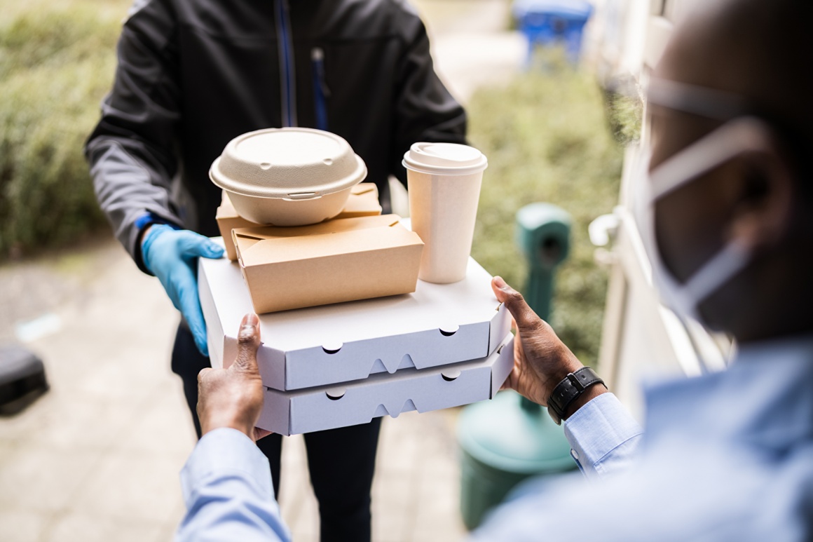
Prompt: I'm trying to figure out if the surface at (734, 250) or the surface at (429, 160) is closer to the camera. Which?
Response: the surface at (734, 250)

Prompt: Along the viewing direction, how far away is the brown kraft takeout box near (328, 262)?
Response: around 41.6 inches

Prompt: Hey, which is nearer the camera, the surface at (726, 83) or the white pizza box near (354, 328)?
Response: the surface at (726, 83)

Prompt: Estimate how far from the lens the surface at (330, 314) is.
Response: around 42.1 inches

